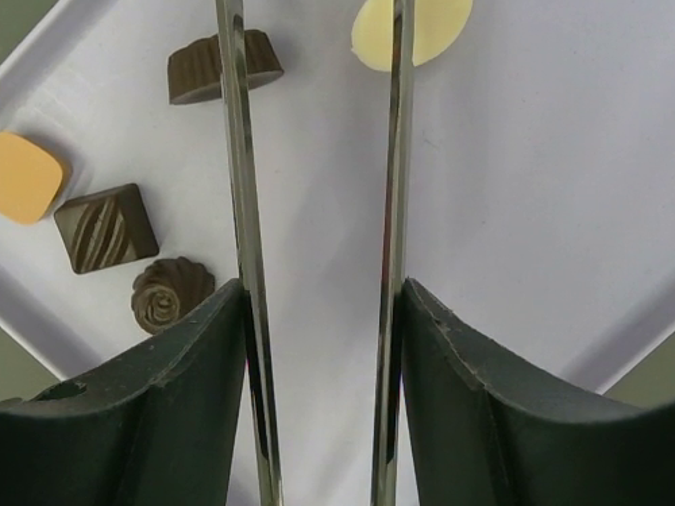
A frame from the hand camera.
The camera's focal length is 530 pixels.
estimated width of the chocolate - 2.8 centimeters
distance from camera to the tray - 18.5 centimeters
the chocolate at (108,228) ↔ the tray at (579,162) distance - 16.2 centimeters
